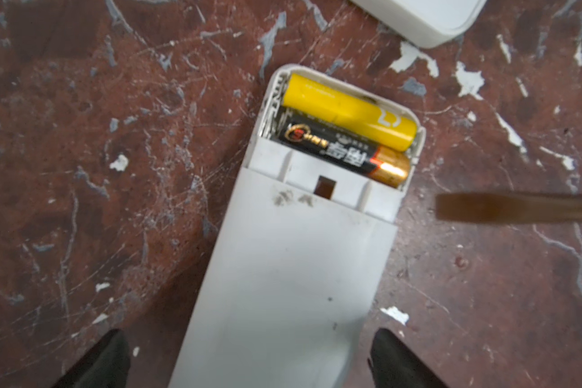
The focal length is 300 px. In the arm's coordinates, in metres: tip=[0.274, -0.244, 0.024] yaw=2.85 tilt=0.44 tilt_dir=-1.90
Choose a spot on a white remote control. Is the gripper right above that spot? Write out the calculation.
White remote control: pixel (286, 280)
Where the gripper would land: (247, 350)
Offset right in the image ≈ 0.012 m
Offset up in the image ≈ 0.021 m
Image right, in the arm's axes = (cos(yaw), sin(yaw)) = (cos(2.85), sin(2.85)) = (-0.958, 0.287)
Image up, in the arm's axes = (-sin(yaw), cos(yaw)) = (-0.287, -0.958)
Move = offset right × image right + offset up × image up = 0.012 × (-0.958, 0.287) + 0.021 × (-0.287, -0.958) = (-0.018, -0.017) m
Target = tip + move = (0.274, -0.244) + (-0.018, -0.017) = (0.256, -0.261) m
Distance to move = √((-0.018)² + (-0.017)²) = 0.025 m
Lined up (within 0.02 m)? 0.025 ≥ 0.02, so no
